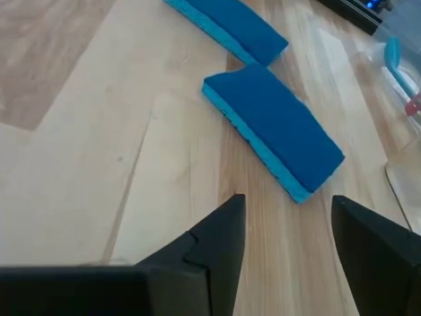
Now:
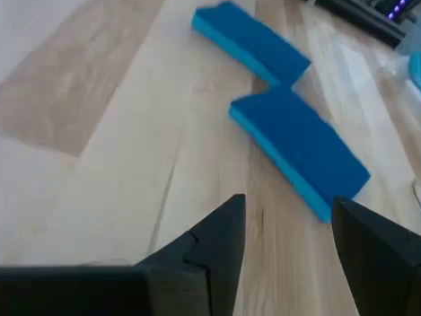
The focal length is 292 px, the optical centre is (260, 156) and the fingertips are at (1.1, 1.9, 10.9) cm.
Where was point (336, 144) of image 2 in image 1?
[312, 127]
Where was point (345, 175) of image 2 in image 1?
[320, 158]
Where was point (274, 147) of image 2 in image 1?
[250, 128]
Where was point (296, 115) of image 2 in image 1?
[272, 95]
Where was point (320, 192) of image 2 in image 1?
[294, 174]
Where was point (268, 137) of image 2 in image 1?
[244, 118]
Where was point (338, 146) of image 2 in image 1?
[315, 129]
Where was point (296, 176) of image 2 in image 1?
[272, 157]
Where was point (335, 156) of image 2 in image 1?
[310, 137]
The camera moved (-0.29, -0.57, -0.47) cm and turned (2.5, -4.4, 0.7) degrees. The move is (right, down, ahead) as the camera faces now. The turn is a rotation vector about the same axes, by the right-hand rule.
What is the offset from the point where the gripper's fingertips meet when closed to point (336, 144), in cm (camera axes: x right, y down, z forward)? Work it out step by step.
Match in image 1: (312, 127)
Lens distortion: small
Corrected for the turn = (312, 127) rotated by (-2.5, 4.4, -0.7) degrees = (335, 139)
Disparity in y = 139 - 144 = -5 px, too small to triangulate
Depth by eye: about 23.2 cm
Right of the camera = (x - centre x) * depth / focal length = (336 - 260) * 23.2 / 292 = 6.0 cm
Down from the camera = (y - centre y) * depth / focal length = (144 - 156) * 23.2 / 292 = -1.0 cm
Offset = (right, down, depth) - fingertips = (6.0, -1.0, 23.2) - (1.1, 1.9, 10.9) = (4.9, -2.9, 12.3) cm
Would closing now pinch that exact spot? no
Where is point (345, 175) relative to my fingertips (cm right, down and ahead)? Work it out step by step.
Match in image 1: (320, 158)
Lens distortion: small
Corrected for the turn = (320, 158) rotated by (-2.5, 4.4, -0.7) degrees = (344, 170)
Disparity in y = 170 - 175 = -5 px, too small to triangulate
Depth by eye: about 21.3 cm
Right of the camera = (x - centre x) * depth / focal length = (345 - 260) * 21.3 / 292 = 6.2 cm
Down from the camera = (y - centre y) * depth / focal length = (175 - 156) * 21.3 / 292 = 1.4 cm
Offset = (right, down, depth) - fingertips = (6.2, 1.4, 21.3) - (1.1, 1.9, 10.9) = (5.1, -0.5, 10.4) cm
Would closing now pinch that exact spot? no
